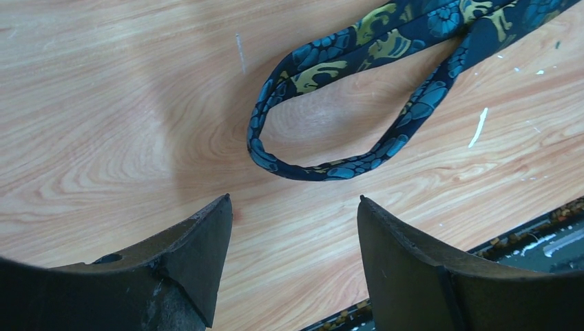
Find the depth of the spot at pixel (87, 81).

About 16 cm

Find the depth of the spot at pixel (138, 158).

About 18 cm

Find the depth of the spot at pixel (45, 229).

About 17 cm

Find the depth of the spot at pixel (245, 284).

About 22 cm

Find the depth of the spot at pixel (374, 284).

About 12 cm

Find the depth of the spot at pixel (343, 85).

About 20 cm

